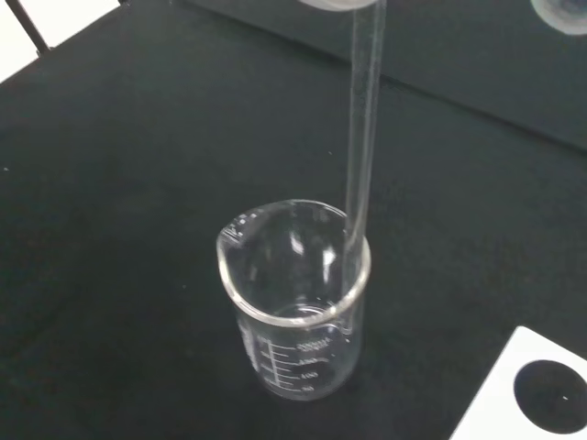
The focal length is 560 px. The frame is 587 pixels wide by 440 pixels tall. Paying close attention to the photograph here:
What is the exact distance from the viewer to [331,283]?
1.000ft

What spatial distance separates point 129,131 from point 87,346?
194mm

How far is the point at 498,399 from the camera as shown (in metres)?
0.224

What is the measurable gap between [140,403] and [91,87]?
304 mm

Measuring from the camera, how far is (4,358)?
33.6 centimetres

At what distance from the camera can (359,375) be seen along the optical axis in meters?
0.319

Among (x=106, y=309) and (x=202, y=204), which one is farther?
(x=202, y=204)

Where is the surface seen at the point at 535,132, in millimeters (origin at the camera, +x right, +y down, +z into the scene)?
(185, -68, 437)

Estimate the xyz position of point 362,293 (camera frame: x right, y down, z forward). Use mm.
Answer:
(30, 33, 255)

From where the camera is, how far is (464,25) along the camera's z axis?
533mm

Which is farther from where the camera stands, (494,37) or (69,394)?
(494,37)

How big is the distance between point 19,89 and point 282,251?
0.345m

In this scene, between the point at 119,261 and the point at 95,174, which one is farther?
the point at 95,174

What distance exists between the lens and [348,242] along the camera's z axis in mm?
269

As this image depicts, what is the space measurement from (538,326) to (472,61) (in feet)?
0.857

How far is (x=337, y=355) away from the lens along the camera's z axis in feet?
0.908

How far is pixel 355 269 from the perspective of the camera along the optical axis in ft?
0.852

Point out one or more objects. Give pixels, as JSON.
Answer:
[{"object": "clear glass beaker", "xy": [295, 313]}, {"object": "glass rod", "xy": [362, 148]}]
